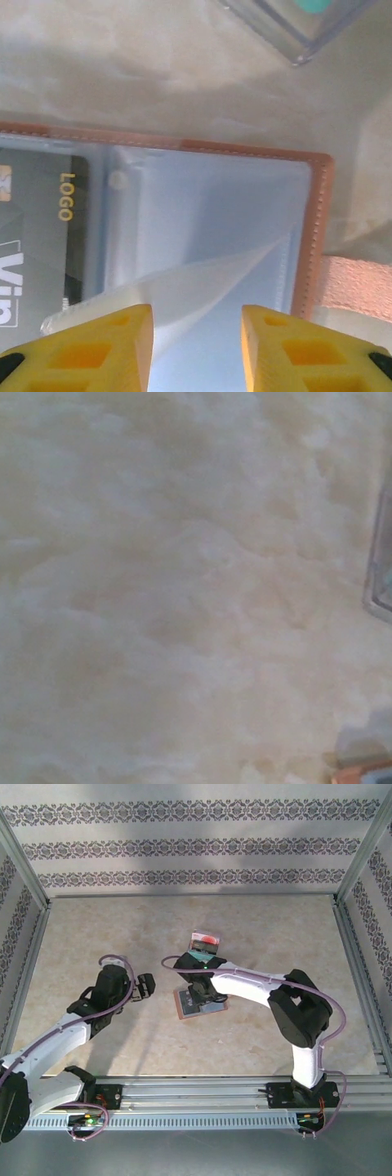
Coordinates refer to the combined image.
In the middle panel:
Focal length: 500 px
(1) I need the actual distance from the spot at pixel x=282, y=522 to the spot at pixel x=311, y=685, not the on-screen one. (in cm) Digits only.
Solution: 9.6
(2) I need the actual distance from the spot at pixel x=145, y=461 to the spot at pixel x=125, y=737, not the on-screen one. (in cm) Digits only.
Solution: 14.6
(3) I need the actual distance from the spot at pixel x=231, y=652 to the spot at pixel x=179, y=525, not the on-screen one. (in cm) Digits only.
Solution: 7.2
